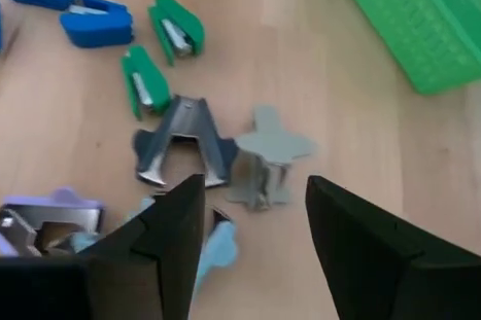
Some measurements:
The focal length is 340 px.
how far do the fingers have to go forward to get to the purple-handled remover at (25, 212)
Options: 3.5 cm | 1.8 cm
3.5 cm
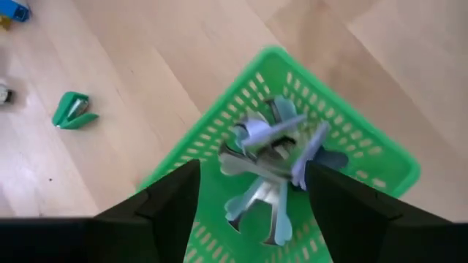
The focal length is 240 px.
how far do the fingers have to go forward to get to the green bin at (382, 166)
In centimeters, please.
2.4 cm
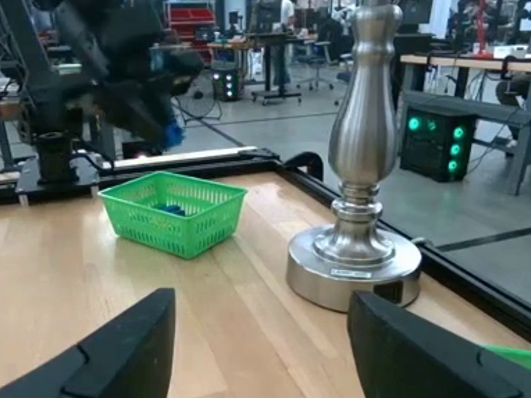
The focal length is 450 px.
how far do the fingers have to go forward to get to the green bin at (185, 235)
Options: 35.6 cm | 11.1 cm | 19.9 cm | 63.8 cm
35.6 cm
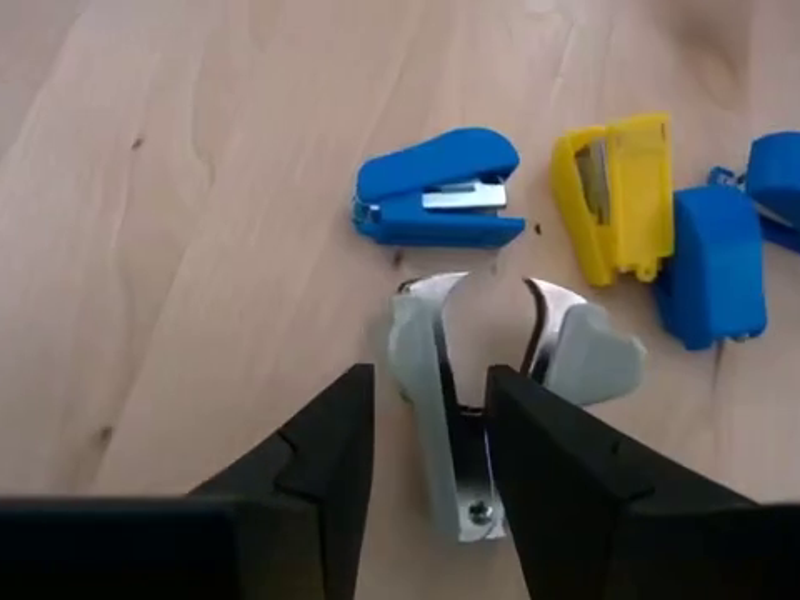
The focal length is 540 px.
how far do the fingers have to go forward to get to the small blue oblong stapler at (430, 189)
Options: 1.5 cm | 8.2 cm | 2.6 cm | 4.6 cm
2.6 cm
